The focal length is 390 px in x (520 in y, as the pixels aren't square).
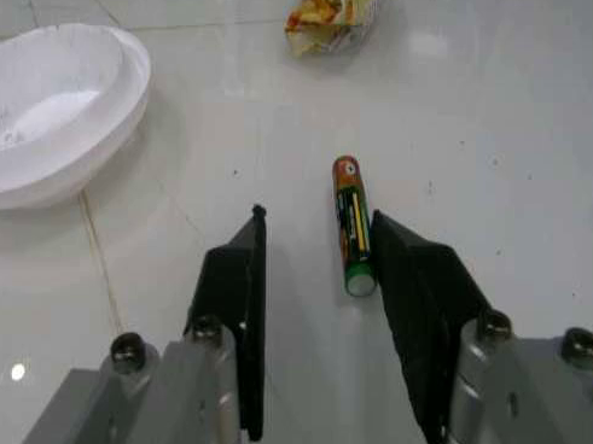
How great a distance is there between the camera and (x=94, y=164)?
141 millimetres

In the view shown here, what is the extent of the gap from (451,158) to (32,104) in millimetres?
191

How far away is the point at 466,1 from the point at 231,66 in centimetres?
14.2

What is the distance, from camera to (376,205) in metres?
0.144

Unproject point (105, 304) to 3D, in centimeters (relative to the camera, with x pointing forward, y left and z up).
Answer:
(12.1, 6.1, -2.0)

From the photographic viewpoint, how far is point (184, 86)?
190 mm

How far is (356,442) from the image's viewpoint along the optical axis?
0.098 metres

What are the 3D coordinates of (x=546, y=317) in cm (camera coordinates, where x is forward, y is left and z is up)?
(11.7, -7.4, -2.1)

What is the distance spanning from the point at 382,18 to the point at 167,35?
0.122 m

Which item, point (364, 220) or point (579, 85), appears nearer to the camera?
point (364, 220)

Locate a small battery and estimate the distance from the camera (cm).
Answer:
(352, 240), 12.5 cm

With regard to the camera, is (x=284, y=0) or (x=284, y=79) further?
(x=284, y=0)

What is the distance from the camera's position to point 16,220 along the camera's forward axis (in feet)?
0.466

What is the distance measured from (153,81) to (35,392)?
12.6cm

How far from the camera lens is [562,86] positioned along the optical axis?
0.185 meters

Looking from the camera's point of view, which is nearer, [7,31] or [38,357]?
[38,357]

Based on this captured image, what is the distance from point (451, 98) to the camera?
18.1 centimetres

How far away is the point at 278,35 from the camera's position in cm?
21.6
